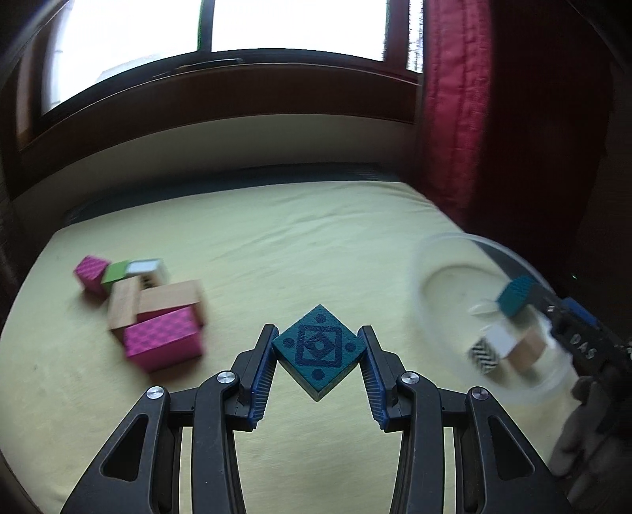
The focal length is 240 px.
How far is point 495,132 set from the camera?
279 mm

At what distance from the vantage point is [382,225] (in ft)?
1.05

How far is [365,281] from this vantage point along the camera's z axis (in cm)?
24.1

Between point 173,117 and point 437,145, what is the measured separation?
1.719ft

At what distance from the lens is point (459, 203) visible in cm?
39.5

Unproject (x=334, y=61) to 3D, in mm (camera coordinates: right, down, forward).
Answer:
(46, -511, 440)

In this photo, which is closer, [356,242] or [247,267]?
[247,267]

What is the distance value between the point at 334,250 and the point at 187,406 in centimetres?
23.0

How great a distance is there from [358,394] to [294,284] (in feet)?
0.39

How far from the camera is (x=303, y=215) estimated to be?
0.33 m

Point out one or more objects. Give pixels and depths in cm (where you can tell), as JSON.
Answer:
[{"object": "dark wooden window sill", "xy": [236, 99]}, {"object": "red curtain", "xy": [454, 118], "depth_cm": 33.6}, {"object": "green cube", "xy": [115, 272], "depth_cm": 18.5}, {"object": "pink dotted block", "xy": [162, 344], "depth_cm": 14.1}]

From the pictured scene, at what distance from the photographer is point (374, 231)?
308 millimetres

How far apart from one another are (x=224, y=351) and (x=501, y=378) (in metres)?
0.24

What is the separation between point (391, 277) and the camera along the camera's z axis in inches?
9.71

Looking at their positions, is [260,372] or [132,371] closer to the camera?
[260,372]

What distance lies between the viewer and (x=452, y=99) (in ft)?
1.05

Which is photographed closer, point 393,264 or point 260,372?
point 260,372

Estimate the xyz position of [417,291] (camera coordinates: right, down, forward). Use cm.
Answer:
(10.4, 2.5, 23.2)
